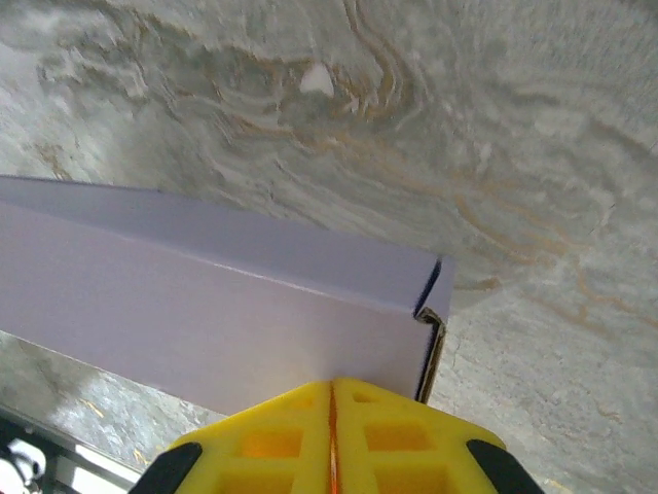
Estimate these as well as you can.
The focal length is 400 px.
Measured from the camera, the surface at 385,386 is 9 cm away.
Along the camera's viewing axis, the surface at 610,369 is 20 cm out.
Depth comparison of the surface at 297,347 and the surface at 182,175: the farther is the surface at 182,175.
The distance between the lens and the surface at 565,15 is 20 cm.
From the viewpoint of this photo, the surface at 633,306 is 20 cm away.
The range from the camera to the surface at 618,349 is 20 cm.
